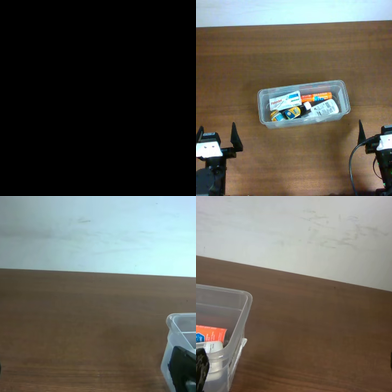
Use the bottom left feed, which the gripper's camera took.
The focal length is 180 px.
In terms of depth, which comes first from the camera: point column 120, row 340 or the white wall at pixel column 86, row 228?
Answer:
point column 120, row 340
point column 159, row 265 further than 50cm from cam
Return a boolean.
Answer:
true
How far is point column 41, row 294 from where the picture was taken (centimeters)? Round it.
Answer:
48cm
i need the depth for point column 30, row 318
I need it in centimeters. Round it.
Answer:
38cm
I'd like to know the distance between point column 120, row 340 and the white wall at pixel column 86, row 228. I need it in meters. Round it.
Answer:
0.37m
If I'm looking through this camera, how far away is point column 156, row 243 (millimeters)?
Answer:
582mm
